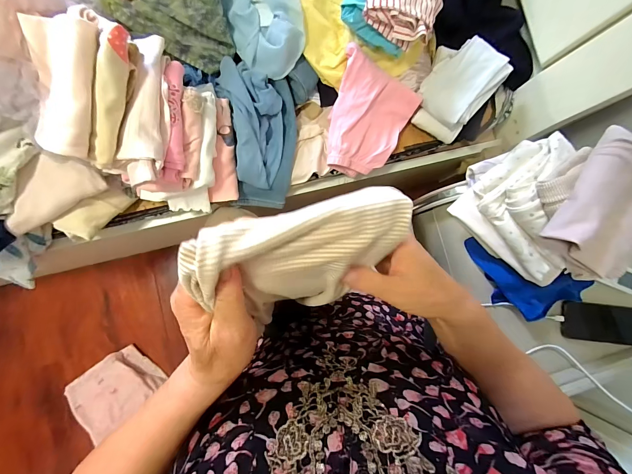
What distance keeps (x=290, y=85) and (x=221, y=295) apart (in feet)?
1.785

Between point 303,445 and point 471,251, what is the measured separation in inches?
21.57

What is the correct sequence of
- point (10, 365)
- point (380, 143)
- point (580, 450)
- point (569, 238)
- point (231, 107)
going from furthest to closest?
point (10, 365), point (380, 143), point (231, 107), point (569, 238), point (580, 450)

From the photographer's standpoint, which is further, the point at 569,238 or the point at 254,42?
the point at 254,42

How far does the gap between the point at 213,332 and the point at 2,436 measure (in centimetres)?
123.7

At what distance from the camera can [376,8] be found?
0.506 m

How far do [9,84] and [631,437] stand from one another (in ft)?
4.638

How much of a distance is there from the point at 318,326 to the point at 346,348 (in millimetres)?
62

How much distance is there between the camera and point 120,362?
921 millimetres

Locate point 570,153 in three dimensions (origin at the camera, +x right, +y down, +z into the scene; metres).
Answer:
(0.430, -0.141, 0.504)

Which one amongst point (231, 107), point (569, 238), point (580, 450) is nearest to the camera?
point (580, 450)

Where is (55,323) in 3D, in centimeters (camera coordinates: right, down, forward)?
(-78.9, 26.2, 90.4)

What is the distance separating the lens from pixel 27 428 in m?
0.916

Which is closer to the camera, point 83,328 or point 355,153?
point 355,153

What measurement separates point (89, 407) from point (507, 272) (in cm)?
120.7

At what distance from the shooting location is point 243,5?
57.8 cm

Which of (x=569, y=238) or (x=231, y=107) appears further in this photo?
(x=231, y=107)

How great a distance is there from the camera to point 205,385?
234 millimetres

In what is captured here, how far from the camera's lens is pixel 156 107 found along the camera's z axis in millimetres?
464

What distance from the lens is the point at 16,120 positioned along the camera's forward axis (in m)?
0.468

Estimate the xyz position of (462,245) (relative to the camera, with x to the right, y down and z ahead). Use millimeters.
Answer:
(322, 19, 655)

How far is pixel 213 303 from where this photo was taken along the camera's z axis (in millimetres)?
204

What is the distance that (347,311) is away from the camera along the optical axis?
1.408ft
